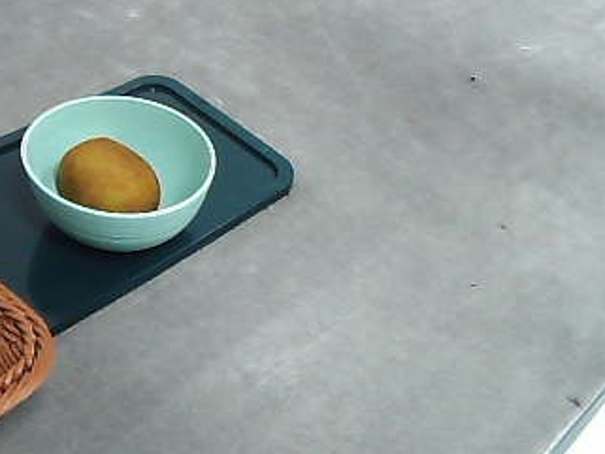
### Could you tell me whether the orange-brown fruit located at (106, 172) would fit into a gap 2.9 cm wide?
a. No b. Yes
a

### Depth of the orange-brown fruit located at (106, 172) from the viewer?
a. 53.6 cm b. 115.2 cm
a

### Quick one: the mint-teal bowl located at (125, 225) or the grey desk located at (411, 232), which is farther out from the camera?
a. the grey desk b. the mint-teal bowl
a

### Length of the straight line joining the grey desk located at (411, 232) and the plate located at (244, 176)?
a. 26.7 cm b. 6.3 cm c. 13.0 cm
c

